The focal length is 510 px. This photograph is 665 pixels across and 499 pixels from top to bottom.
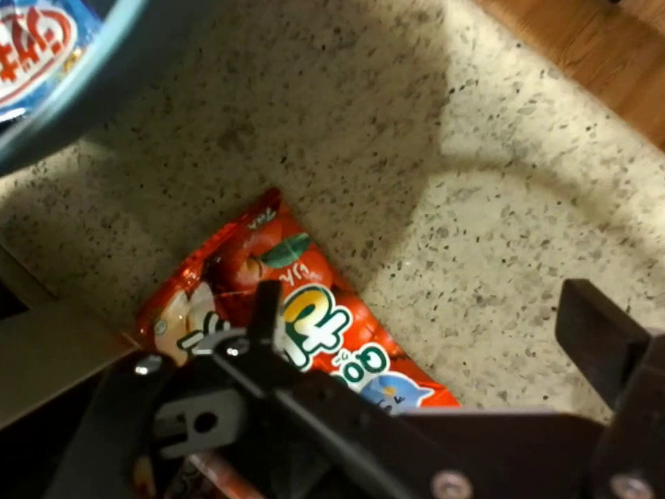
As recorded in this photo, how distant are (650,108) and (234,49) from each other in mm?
1009

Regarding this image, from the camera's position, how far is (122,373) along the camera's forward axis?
4.11 inches

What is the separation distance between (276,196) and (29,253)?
0.477 ft

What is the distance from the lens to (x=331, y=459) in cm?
8.1

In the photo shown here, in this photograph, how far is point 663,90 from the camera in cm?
97.3

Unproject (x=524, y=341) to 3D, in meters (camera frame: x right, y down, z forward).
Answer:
(0.088, 0.042, 0.234)

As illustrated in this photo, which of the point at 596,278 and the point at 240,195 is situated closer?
the point at 596,278

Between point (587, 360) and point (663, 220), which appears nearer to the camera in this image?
point (587, 360)

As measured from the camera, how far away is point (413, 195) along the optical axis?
9.17 inches

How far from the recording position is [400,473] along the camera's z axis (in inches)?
2.81

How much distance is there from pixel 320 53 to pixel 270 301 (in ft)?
0.45

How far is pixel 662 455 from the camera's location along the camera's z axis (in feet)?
0.25

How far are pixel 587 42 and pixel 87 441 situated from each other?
1.13 m

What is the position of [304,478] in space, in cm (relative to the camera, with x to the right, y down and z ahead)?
(-0.6, 4.6, 10.3)

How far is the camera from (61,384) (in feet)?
0.50

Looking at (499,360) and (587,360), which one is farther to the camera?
(499,360)

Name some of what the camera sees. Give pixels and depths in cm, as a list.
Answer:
- small blue sachet (4, 63): 19.3 cm
- bench (506, 250): 22.9 cm
- red sachet (319, 312): 23.1 cm

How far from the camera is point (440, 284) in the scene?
0.777 ft
